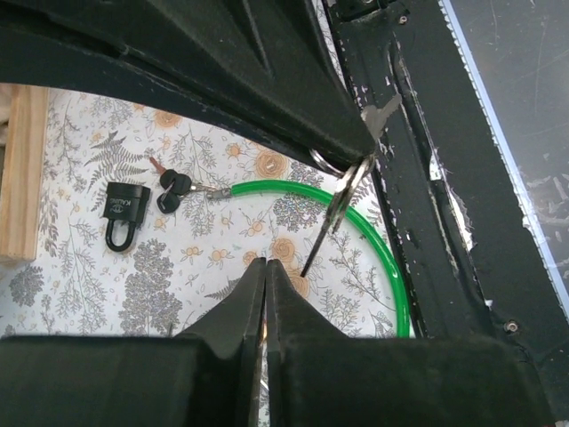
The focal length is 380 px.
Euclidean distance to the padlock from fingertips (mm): 383
